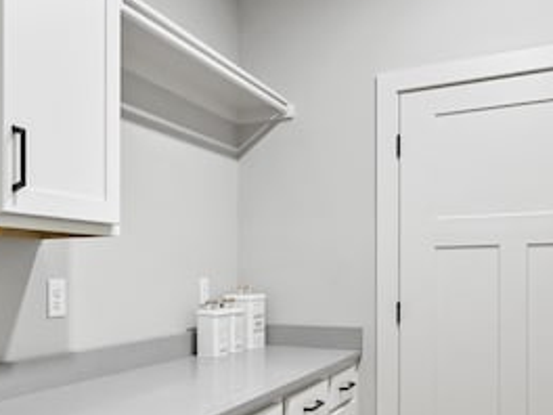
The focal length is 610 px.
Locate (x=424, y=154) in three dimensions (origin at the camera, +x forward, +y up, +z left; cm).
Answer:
(274, 22, -63)

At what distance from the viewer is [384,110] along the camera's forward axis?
2.83 m

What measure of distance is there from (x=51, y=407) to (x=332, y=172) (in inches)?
69.2

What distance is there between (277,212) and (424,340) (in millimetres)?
914

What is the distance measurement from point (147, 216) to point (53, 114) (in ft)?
3.12

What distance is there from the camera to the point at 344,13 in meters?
2.99

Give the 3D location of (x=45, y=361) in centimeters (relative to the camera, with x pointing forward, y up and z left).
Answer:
(179, -48, 72)

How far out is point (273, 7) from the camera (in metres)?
3.15

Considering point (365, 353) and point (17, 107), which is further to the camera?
point (365, 353)

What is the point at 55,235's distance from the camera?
1.69m

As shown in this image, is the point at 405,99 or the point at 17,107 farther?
the point at 405,99

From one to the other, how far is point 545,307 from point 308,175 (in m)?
1.18

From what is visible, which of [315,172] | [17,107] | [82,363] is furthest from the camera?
[315,172]

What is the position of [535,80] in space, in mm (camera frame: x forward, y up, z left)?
(2597, 492, -1026)

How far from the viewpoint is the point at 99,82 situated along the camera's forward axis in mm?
1639

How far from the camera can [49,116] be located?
1465 millimetres

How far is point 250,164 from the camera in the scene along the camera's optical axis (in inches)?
121

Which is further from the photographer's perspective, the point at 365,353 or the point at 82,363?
the point at 365,353

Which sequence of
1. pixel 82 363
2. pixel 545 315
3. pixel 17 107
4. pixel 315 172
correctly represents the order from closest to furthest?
pixel 17 107, pixel 82 363, pixel 545 315, pixel 315 172

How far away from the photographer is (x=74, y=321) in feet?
6.47

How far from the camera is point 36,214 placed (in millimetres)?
1396

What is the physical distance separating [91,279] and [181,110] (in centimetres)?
91

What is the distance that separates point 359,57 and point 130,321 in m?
1.60
